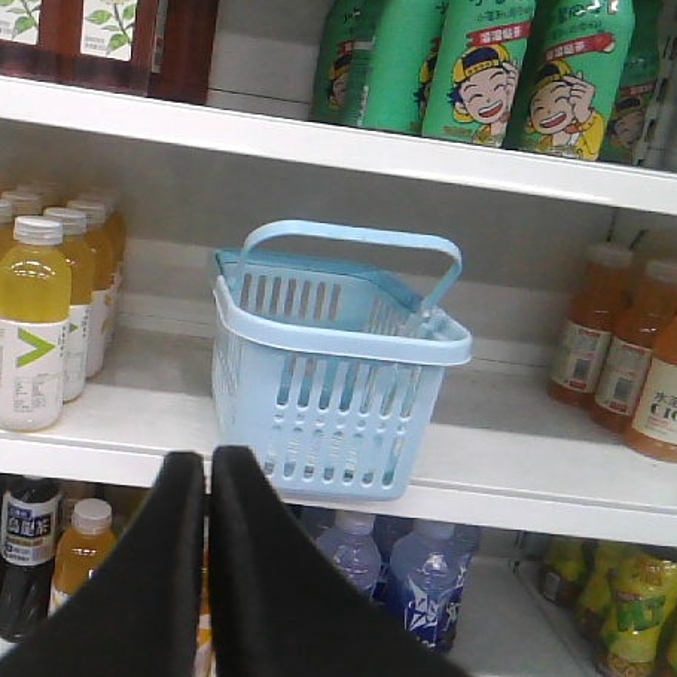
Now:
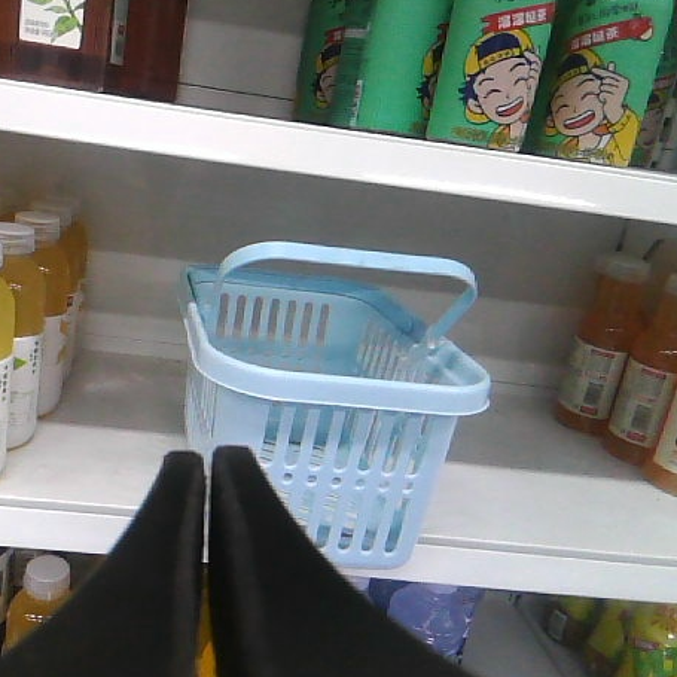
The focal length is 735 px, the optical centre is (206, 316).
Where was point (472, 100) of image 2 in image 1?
[458, 103]
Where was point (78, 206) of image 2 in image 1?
[117, 197]
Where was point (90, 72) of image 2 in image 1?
[136, 80]
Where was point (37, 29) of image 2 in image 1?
[95, 44]
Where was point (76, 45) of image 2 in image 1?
[127, 57]
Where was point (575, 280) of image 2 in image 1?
[568, 268]
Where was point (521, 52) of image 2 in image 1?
[500, 63]
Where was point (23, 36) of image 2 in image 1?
[83, 50]
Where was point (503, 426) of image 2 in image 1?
[498, 398]
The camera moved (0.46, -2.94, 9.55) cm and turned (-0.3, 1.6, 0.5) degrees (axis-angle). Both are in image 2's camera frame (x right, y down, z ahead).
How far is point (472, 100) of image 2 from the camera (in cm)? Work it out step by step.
In image 1: (458, 103)
Lens distortion: small
Without the rotation = (458, 103) rotated by (0.3, -1.6, -0.5) degrees = (434, 99)
Disparity in x = 434 - 472 = -38 px
Pixels from centre = 434 - 206 = 228 px
Depth = (focal length * move right - pixels from centre * move ahead) / disparity = (735 * 0.46 - 228 * 9.55) / (-38) = (338.1 - 2177.4) / (-38) = -1839.3 / (-38) = 48.4 cm
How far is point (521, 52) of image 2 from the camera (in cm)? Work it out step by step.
In image 1: (500, 63)
Lens distortion: small
Without the rotation = (500, 63) rotated by (0.3, -1.6, -0.5) degrees = (475, 59)
Disparity in x = 475 - 521 = -46 px
Pixels from centre = 475 - 206 = 269 px
Depth = (focal length * move right - pixels from centre * move ahead) / disparity = (735 * 0.46 - 269 * 9.55) / (-46) = (338.1 - 2568.95) / (-46) = -2230.85 / (-46) = 48.5 cm
